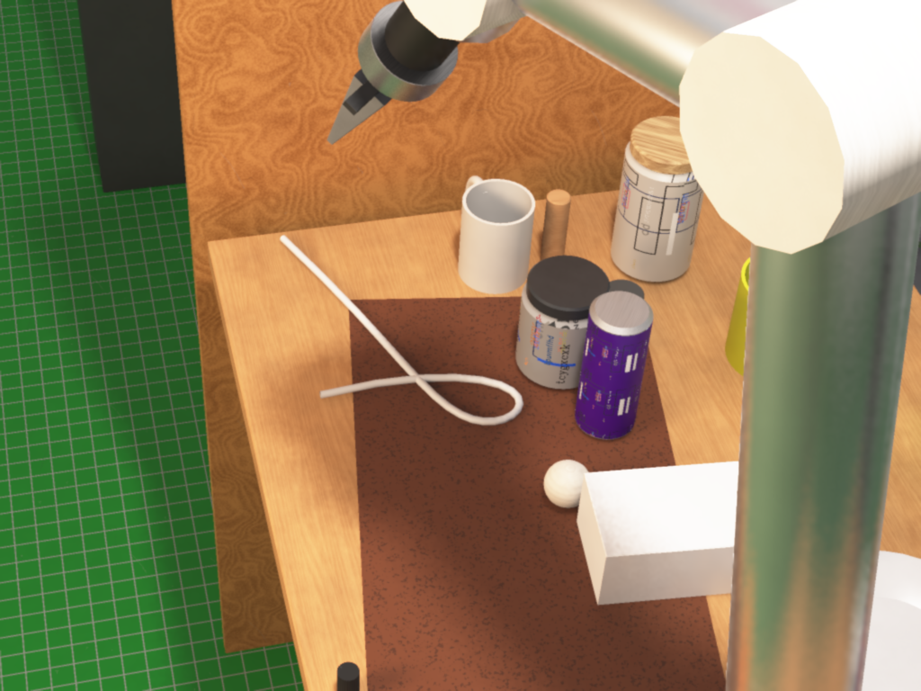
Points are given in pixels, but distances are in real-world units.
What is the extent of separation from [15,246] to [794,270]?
212.3 cm

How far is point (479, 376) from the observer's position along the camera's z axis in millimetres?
1508

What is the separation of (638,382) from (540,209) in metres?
0.320

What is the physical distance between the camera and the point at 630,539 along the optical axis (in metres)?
1.310

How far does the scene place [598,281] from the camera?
4.813 ft

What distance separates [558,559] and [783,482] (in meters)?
0.532

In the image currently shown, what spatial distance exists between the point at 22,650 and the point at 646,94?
1090 millimetres

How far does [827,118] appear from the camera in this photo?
0.698 m

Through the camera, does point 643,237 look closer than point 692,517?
No

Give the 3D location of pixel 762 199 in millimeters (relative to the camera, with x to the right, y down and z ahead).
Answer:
(135, -65, 753)

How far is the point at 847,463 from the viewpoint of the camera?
0.842 metres

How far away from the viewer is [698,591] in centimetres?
134.6

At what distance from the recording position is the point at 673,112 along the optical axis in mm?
1727

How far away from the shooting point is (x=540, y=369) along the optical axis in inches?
58.74

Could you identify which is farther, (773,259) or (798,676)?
(798,676)

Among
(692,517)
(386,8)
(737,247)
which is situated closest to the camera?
(386,8)

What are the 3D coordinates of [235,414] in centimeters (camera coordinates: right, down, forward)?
(-25.0, 7.6, 187.2)
